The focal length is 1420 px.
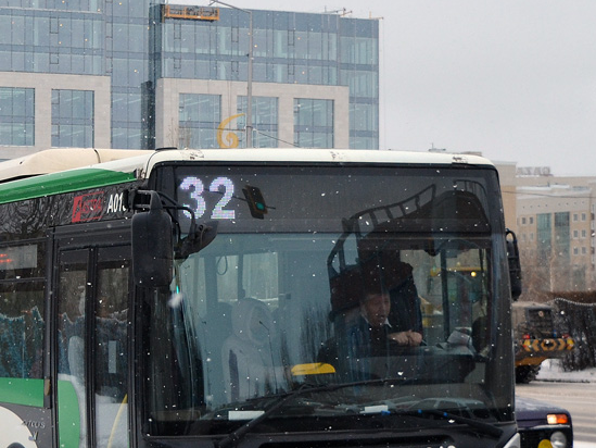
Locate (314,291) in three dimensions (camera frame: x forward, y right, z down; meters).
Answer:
(7.75, 0.09, 0.37)

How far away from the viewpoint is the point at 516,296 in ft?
30.0

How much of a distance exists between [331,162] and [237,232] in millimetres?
726

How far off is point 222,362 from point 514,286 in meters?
2.08

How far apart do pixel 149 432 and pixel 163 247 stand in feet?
3.30

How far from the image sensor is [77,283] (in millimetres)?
8540

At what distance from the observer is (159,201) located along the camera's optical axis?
7522 millimetres

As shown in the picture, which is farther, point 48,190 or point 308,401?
point 48,190

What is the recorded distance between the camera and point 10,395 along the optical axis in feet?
30.5

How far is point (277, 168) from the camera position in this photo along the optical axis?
7.93 metres

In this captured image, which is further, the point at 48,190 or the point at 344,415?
the point at 48,190

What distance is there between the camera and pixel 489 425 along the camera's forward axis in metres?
8.01

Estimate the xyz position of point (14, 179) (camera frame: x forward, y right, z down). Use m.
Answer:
(10.36, -2.08, -0.32)

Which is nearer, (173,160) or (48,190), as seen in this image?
(173,160)

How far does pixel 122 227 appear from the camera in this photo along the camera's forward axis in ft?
26.4

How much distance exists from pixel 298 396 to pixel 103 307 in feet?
4.32

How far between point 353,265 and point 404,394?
757 millimetres

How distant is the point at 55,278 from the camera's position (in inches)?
348

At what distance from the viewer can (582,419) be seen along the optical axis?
2464 centimetres

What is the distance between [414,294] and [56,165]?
10.7 ft

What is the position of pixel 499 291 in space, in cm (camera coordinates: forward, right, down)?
(826, 116, 39)
